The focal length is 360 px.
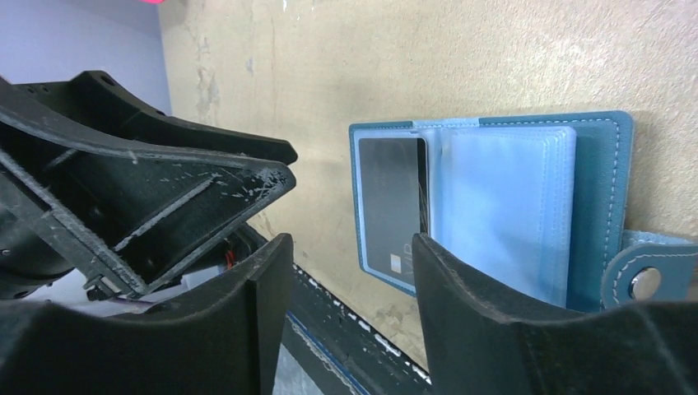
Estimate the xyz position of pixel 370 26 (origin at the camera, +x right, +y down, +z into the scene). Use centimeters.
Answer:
(0.9, -10.3, 20.7)

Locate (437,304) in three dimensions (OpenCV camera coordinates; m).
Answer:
(0.024, 0.030, 0.105)

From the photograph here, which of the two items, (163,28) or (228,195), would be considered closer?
(228,195)

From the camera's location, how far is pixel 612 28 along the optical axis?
0.393 ft

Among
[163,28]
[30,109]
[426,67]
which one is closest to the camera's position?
[30,109]

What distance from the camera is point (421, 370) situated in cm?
23.4

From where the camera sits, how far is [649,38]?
0.11 meters

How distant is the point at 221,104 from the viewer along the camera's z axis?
420 millimetres

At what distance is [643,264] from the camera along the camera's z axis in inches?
4.68

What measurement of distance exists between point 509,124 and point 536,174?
2.4 centimetres

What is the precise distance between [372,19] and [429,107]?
65 millimetres

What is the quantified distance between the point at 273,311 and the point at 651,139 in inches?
5.37

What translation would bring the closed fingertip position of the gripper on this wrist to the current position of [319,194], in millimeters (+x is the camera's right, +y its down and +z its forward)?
(-27, -22, 138)

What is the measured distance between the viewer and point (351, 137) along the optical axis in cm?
23.4

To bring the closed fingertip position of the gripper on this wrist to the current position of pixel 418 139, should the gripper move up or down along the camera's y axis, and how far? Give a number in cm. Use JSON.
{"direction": "up", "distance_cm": 4.8}

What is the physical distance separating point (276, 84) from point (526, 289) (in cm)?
25.2

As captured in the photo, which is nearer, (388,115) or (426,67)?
(426,67)

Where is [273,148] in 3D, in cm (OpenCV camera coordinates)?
(-4.8, -3.2, 20.8)

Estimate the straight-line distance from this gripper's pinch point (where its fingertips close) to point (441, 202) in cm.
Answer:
5.8

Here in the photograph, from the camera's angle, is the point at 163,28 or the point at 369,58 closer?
the point at 369,58

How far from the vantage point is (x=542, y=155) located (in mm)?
138

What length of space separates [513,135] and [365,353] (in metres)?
0.20

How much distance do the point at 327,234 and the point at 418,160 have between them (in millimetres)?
129

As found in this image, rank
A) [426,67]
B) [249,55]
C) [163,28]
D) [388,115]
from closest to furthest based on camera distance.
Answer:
[426,67], [388,115], [249,55], [163,28]

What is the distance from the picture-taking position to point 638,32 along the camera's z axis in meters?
0.12

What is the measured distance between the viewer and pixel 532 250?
148 millimetres

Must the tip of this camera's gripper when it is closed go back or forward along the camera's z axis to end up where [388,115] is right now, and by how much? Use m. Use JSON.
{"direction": "forward", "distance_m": 0.061}
